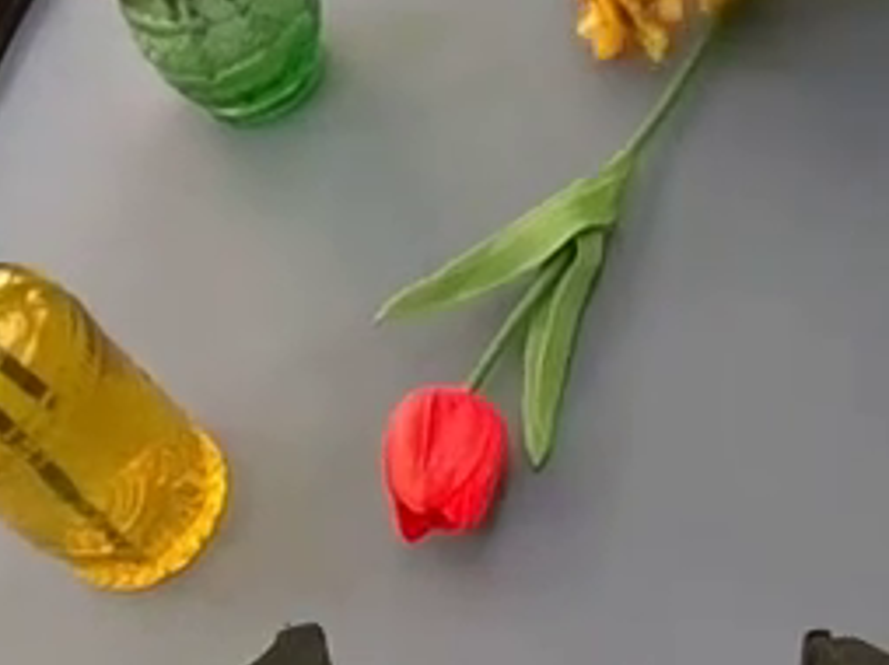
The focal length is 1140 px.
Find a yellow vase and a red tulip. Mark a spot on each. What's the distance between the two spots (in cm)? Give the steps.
Yellow vase: pixel (19, 407), depth ~ 30.0 cm
Red tulip: pixel (439, 442), depth ~ 31.7 cm
Difference in the image plane ~ 11.1 cm
Depth difference = 31.7 - 30.0 = 1.7 cm
Total distance = sqrt(difference in the image plane**2 + depth difference**2) = sqrt(11.1**2 + 1.7**2) = 11.2 cm
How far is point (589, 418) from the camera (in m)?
0.339
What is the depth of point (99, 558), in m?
0.346
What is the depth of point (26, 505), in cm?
31.9
